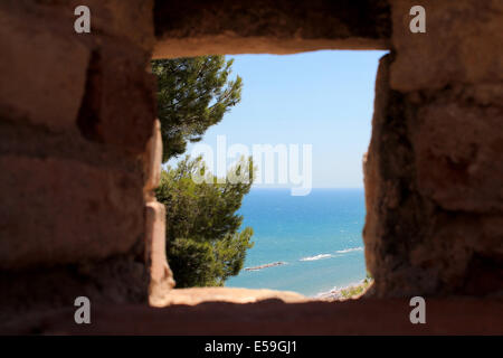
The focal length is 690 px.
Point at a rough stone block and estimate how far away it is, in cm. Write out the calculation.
Location: (119, 99)
Endpoints: (117, 44), (120, 147)
Size in the image = sqrt((120 - 117)**2 + (147 - 44)**2) = 103 px
True size ~ 18.0 cm
Distance from the camera = focal length * true size / size in the image = 690 * 18.0 / 103 = 120.6 cm
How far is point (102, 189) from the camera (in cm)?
117.8
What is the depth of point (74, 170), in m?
1.16
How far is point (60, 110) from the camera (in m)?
1.17
